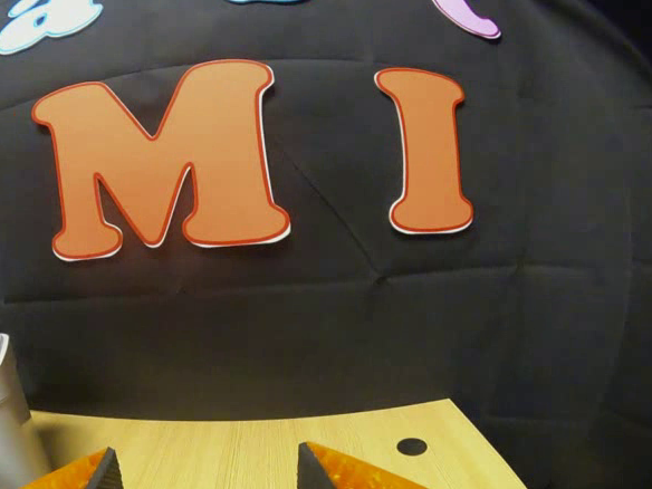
Does the spot at pixel 72,485 lie farther from the camera than the spot at pixel 127,401? True or false?
false
From this vantage point, how far off is the spot at pixel 216,423? Give it in meters. No need to be exact.
0.53 meters
I'd like the distance from the camera to the spot at pixel 394,66. Give it in meters. No need to be exact.
0.50 meters
Of the spot at pixel 54,145 and the spot at pixel 344,463, which has the smaller depth?
the spot at pixel 344,463
How much distance lies between the spot at pixel 394,66 and the spot at pixel 344,463, point to point? Give it in meters. No need to be exact.
0.57 meters
